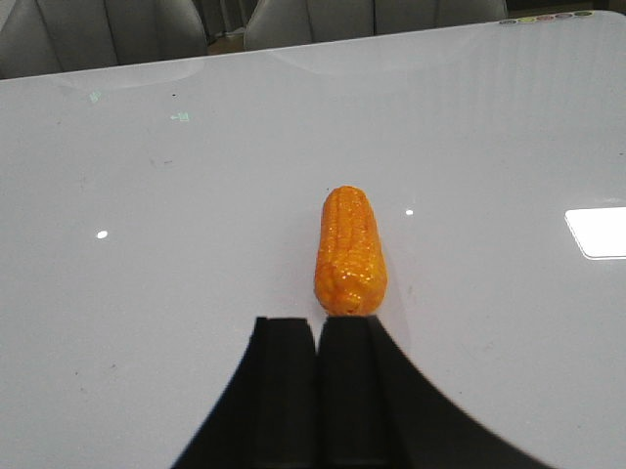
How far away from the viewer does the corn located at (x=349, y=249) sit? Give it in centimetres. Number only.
30.4
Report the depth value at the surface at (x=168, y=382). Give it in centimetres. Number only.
29.5
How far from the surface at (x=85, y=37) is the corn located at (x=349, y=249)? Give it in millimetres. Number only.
1056
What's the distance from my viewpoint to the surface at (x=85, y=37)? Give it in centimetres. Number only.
110.3
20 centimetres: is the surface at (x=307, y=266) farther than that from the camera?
Yes
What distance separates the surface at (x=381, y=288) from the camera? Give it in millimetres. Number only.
294
